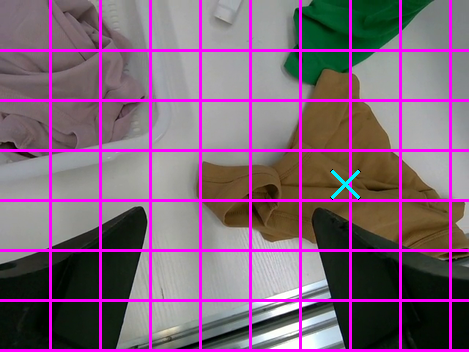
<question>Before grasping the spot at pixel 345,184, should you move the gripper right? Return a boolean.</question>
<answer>True</answer>
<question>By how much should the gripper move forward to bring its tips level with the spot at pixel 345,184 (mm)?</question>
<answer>About 145 millimetres</answer>
